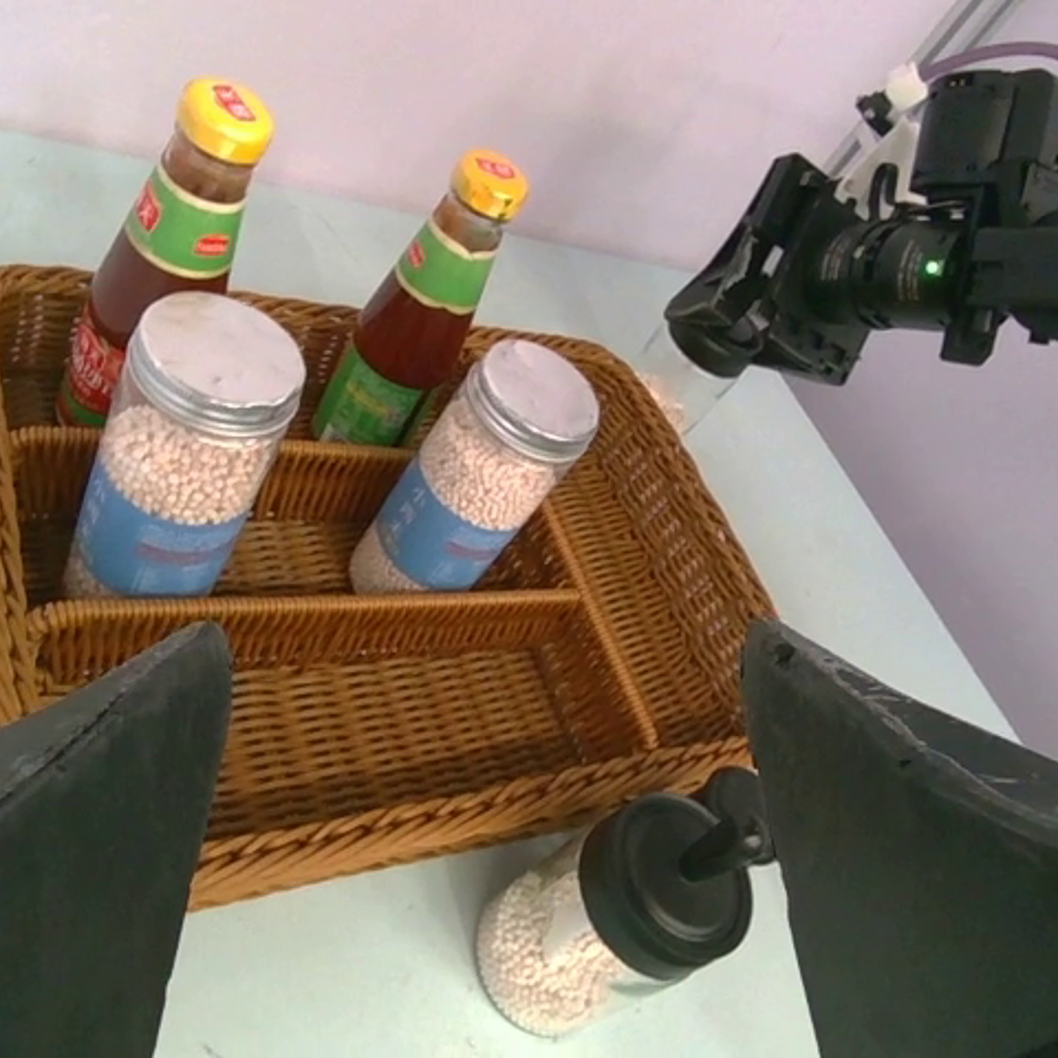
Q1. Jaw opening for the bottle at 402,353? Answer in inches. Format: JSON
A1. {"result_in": 1.7}

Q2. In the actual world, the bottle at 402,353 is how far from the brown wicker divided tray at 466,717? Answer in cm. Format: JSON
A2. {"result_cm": 17.9}

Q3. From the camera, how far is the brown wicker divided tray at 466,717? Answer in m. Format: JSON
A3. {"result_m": 0.465}

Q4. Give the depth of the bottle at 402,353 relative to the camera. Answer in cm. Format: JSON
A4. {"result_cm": 44.9}

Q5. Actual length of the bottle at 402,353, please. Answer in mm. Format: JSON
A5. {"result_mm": 155}

